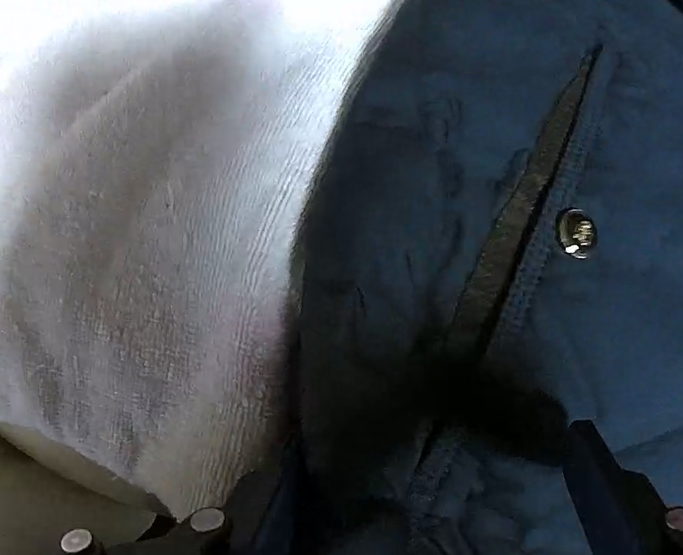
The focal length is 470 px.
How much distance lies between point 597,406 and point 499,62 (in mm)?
117

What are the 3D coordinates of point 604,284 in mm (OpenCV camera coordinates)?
(80, 1, 126)

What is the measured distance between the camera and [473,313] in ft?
0.400

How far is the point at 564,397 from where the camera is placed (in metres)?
0.118

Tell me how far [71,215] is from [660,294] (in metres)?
0.185

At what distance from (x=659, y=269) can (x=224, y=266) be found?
0.449ft

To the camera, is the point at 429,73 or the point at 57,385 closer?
the point at 57,385

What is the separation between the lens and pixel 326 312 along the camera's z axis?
0.397ft

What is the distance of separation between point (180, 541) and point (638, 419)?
0.131 meters

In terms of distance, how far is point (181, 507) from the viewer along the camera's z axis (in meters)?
0.109

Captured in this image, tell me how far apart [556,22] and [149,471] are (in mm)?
204

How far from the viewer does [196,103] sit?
133 mm

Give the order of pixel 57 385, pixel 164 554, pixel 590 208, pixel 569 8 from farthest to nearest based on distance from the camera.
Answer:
pixel 569 8 → pixel 590 208 → pixel 57 385 → pixel 164 554

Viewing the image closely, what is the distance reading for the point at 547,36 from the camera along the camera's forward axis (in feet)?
0.480

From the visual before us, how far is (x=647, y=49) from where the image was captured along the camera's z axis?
6.23 inches

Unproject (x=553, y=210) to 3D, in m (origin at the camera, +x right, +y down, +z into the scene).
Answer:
(0.063, -0.021, 0.129)

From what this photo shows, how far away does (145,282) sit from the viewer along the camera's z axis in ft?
0.397

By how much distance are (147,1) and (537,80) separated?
0.467ft

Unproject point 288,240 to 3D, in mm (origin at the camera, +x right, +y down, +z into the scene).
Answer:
(-15, -10, 131)

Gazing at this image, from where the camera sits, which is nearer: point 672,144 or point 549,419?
point 549,419

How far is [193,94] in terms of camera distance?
133 mm

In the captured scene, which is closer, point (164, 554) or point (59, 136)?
point (164, 554)

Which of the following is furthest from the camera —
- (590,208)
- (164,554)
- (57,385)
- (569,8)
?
(569,8)
